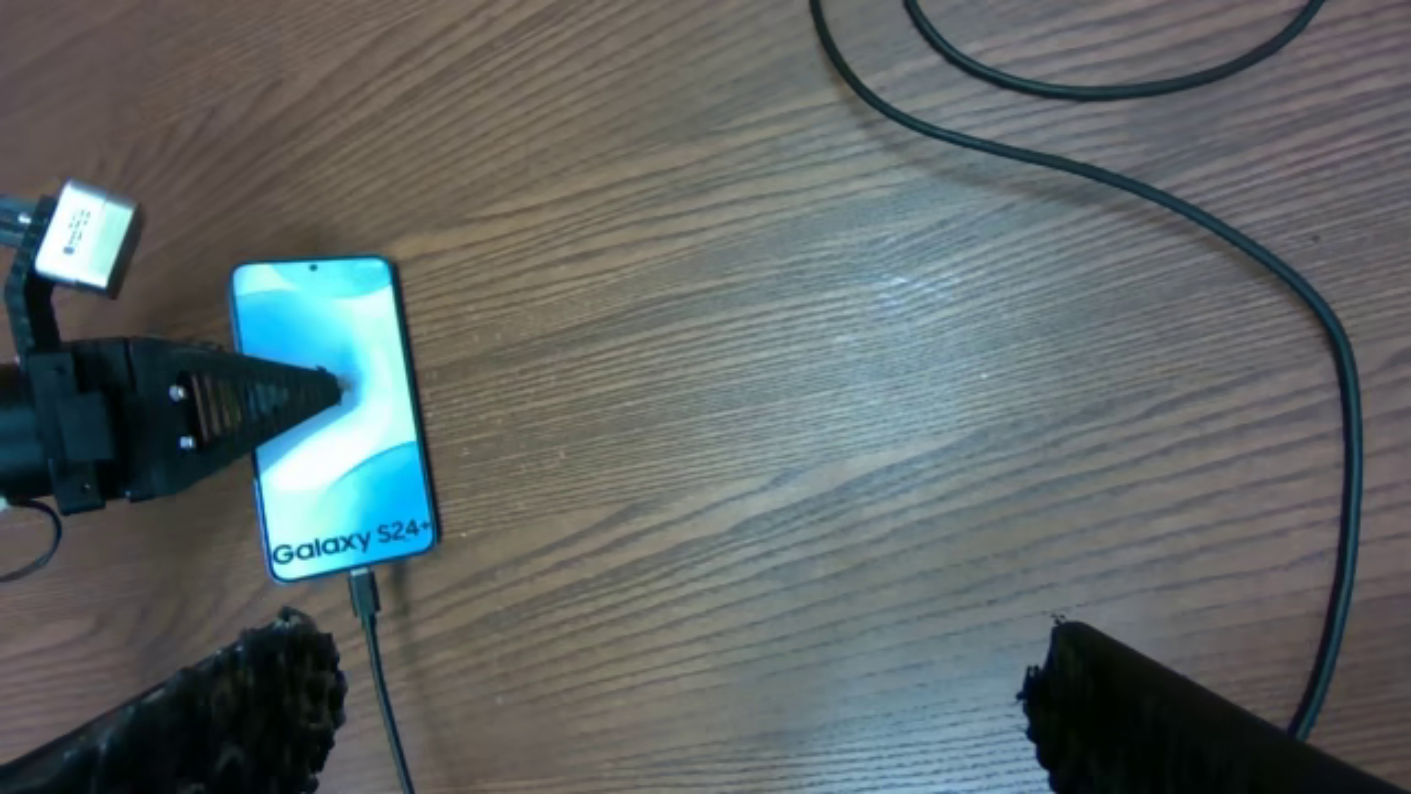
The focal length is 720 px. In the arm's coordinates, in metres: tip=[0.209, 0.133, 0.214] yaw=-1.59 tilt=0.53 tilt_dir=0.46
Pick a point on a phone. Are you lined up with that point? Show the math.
Phone: pixel (345, 499)
Going straight down, the gripper lands at: (837, 495)
Offset right in the picture ≈ -0.239 m
Offset up in the picture ≈ -0.007 m
Picture right, in the arm's axes = (cos(yaw), sin(yaw)) = (cos(-1.59), sin(-1.59)) = (-0.019, -1.000)
Picture up, in the arm's axes = (-sin(yaw), cos(yaw)) = (1.000, -0.019)
Move = offset right × picture right + offset up × picture up = -0.239 × (-0.019, -1.000) + (-0.007) × (1.000, -0.019) = (-0.002, 0.239) m
Target = tip + move = (0.209, 0.133) + (-0.002, 0.239) = (0.207, 0.372) m
Length of the move = √((-0.002)² + 0.239²) = 0.239 m
Lined up (within 0.02 m)? 0.239 ≥ 0.02, so no
